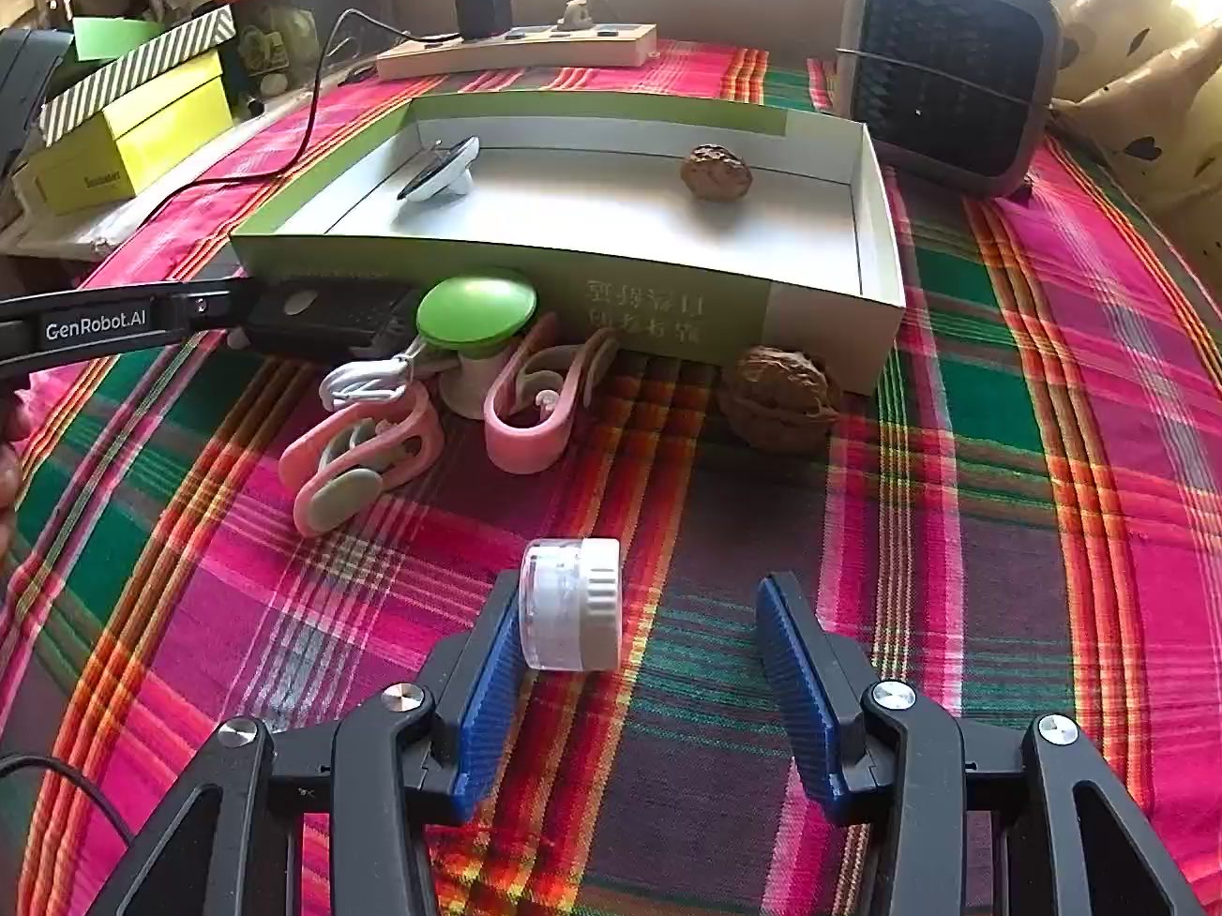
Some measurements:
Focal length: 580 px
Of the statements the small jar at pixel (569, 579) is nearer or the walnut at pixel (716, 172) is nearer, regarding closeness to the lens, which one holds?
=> the small jar is nearer
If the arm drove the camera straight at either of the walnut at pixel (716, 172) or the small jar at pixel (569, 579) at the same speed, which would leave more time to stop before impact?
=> the walnut
